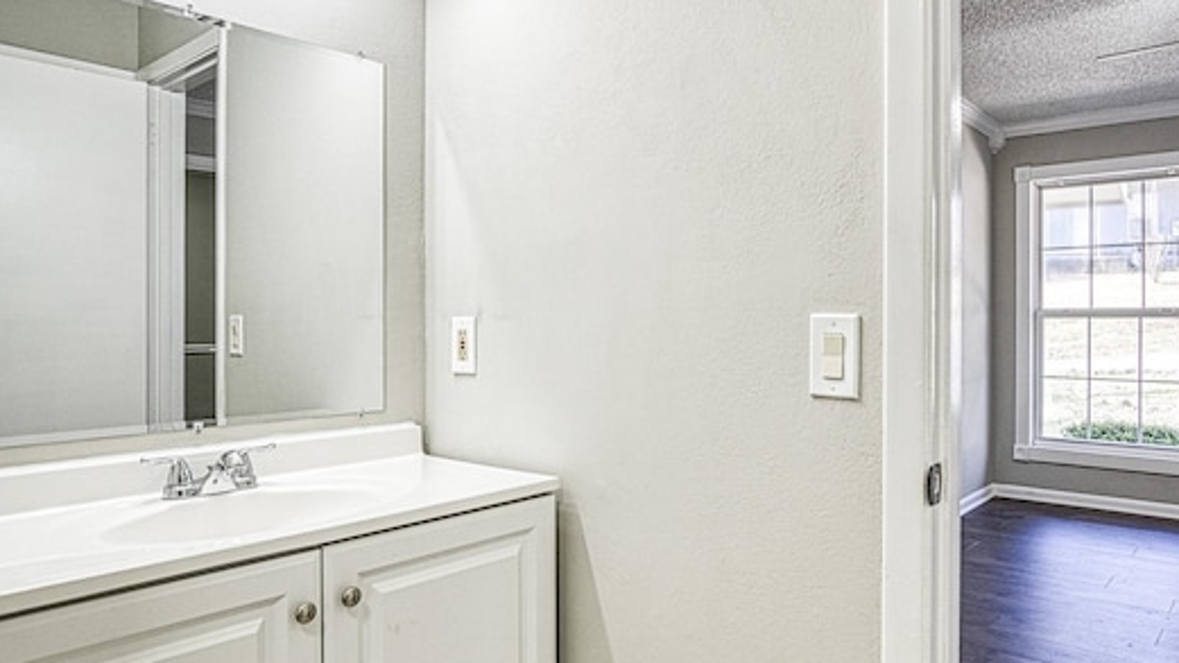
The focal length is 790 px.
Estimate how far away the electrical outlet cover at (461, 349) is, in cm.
178.5
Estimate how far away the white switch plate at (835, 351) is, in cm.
120.5
